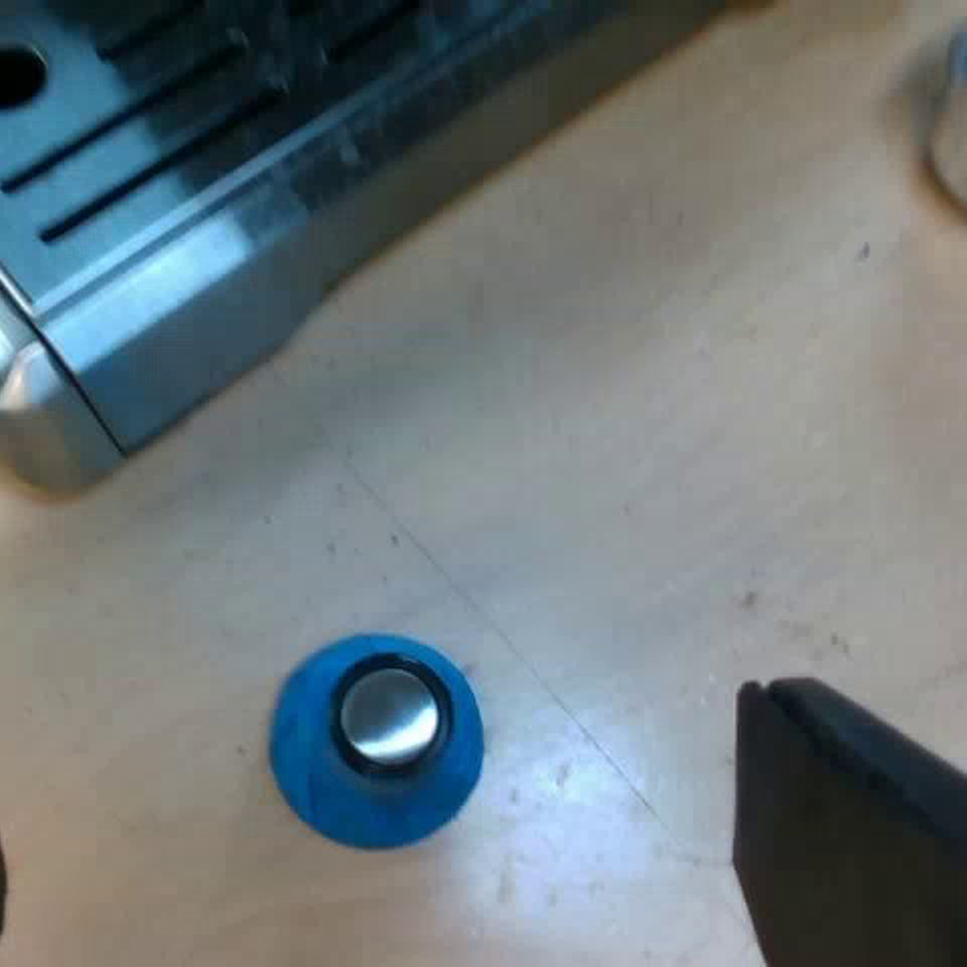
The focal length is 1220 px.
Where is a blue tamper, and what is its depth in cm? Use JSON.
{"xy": [375, 738], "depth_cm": 22.8}
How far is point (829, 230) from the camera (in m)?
0.338
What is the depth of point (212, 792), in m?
0.291
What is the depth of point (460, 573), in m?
0.308
